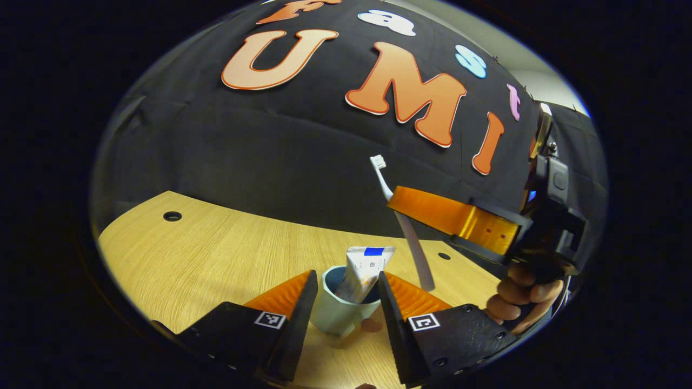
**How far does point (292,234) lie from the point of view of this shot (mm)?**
456

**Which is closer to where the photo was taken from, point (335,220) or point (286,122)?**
point (286,122)

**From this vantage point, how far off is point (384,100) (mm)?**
401

